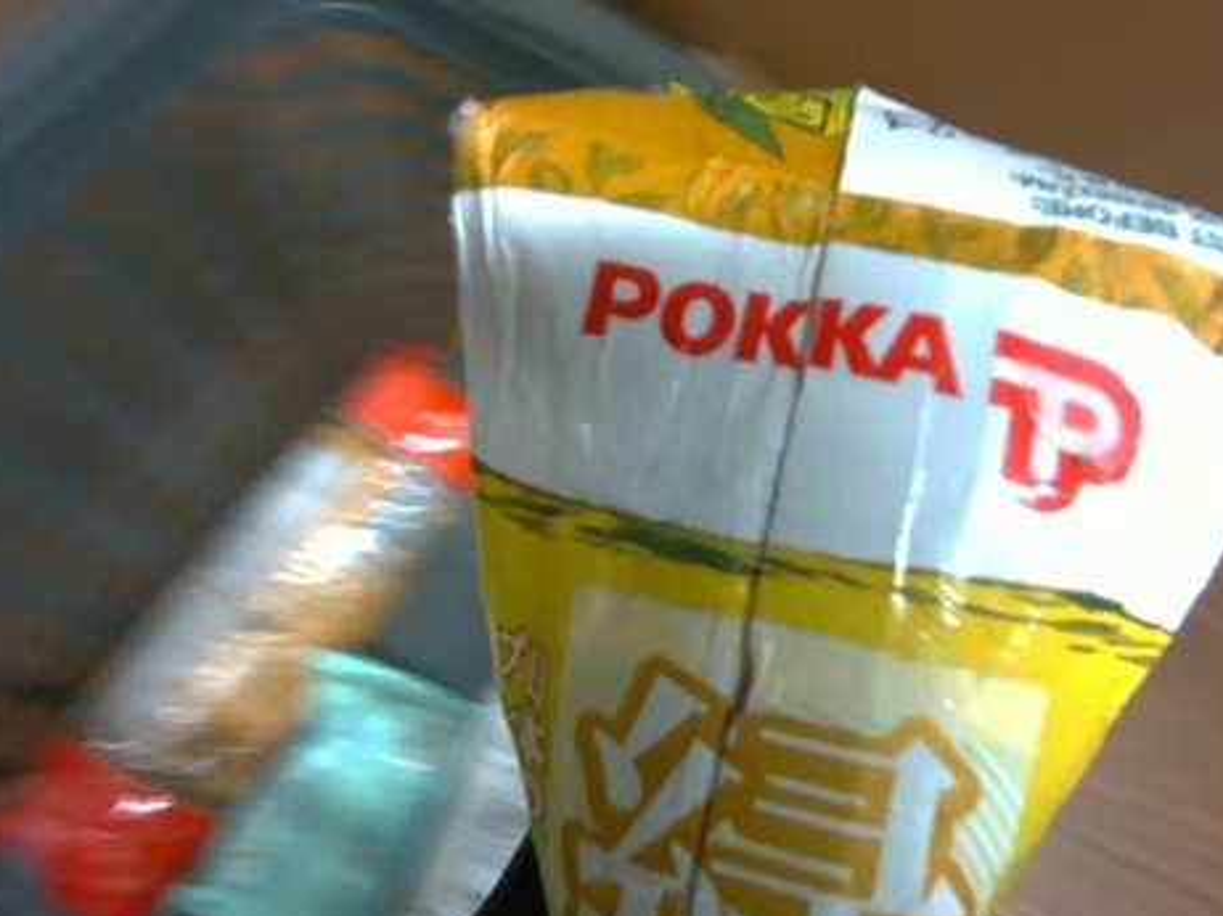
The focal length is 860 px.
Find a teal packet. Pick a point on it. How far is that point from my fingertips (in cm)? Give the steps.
Where the fingertips would meet: pixel (696, 782), depth: about 9.5 cm
Teal packet: pixel (297, 885), depth: about 38.3 cm
Ahead = object depth - fingertip depth = 38.3 - 9.5 = 28.8 cm
Right of the fingertips: about -18.2 cm
Down from the fingertips: about 14.9 cm
Straight-line distance = sqrt(ahead^2 + right^2 + down^2) = sqrt(28.8^2 + (-18.2)^2 + 14.9^2) = 37.2 cm
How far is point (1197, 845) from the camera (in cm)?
49.0
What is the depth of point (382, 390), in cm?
44.8
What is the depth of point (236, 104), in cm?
31.2
